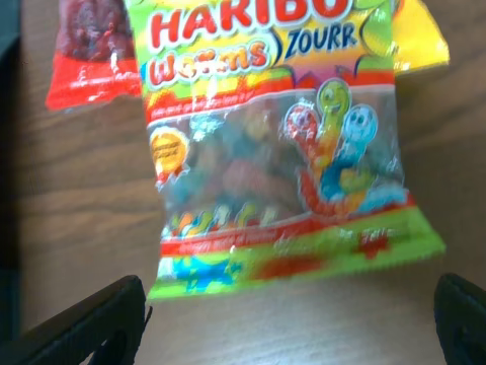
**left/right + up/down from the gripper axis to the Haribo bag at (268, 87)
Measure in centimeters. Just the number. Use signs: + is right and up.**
(-0.9, 4.5)

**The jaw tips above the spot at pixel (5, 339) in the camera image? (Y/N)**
Y

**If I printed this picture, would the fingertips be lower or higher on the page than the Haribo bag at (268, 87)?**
lower

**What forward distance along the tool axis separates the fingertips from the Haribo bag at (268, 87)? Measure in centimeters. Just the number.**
10.0

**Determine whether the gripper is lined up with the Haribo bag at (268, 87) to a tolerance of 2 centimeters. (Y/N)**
N

